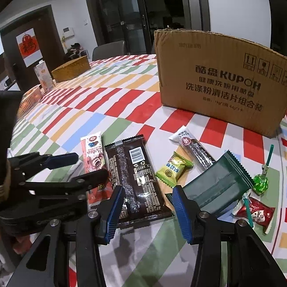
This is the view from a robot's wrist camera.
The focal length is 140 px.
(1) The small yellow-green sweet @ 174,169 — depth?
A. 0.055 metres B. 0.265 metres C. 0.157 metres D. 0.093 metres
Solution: C.
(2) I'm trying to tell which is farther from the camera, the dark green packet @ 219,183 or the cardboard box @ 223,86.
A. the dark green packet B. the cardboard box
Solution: B.
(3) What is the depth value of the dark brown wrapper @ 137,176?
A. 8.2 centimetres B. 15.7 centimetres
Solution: B.
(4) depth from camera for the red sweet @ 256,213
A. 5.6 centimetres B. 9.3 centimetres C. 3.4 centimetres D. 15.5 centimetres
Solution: B.
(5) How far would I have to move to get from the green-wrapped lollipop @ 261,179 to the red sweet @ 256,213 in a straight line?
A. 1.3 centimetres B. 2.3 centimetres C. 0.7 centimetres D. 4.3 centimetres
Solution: D.
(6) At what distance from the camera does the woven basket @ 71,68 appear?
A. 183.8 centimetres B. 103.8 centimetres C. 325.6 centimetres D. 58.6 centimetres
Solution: D.
